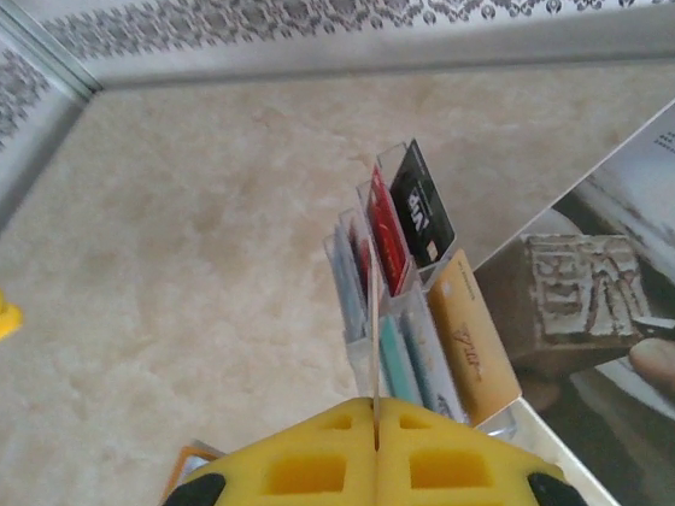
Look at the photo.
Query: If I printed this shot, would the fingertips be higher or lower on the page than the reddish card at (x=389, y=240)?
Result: In the shot, the fingertips appear lower than the reddish card at (x=389, y=240).
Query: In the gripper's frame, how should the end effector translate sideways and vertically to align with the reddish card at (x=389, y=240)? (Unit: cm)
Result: It's 1.4 centimeters right and 6.4 centimeters down in the gripper's frame.
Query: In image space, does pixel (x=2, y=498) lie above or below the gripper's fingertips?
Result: In the photo, pixel (x=2, y=498) is below the gripper's fingertips.
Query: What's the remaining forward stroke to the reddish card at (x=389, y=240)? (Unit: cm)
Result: Roughly 22.1 centimeters ahead of the tips.
